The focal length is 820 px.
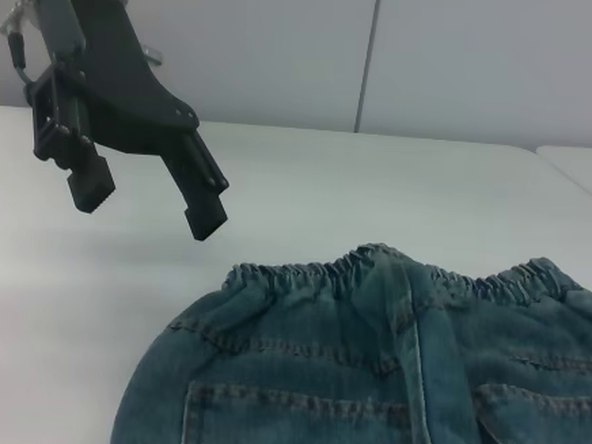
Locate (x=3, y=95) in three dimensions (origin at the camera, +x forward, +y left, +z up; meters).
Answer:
(0.820, 0.290, 0.126)

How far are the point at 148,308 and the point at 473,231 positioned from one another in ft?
0.970

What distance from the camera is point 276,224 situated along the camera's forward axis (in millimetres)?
628

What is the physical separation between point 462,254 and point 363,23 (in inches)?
12.74

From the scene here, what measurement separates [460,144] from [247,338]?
51.7 cm

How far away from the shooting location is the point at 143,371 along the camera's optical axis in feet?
1.328

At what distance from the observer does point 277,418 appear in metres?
0.394

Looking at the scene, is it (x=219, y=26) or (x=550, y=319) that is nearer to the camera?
(x=550, y=319)

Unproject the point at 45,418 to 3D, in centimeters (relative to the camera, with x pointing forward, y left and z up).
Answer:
(38.7, 11.6, -9.1)

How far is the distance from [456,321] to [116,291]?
20.6 centimetres

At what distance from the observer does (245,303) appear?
1.535ft

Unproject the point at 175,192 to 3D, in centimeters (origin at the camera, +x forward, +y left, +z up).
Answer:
(66.3, 9.7, 2.4)

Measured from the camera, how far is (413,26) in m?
0.854

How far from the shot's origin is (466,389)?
0.409 metres

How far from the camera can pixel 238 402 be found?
1.311 ft

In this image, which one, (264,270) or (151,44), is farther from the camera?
(151,44)

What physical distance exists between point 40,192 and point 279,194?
0.189 m

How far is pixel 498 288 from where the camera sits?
1.748 feet

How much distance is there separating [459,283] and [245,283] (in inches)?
5.40

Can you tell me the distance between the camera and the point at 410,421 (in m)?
0.401
